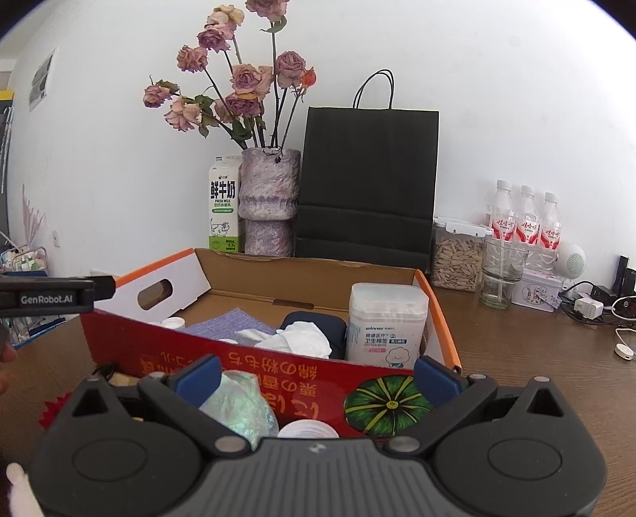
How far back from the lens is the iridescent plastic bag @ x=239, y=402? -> About 15.2 centimetres.
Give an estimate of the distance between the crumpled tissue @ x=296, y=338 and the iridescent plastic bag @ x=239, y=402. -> About 7.5 centimetres.
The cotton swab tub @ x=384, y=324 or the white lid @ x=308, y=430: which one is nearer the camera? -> The white lid.
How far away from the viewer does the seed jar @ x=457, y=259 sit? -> About 49.8 centimetres.
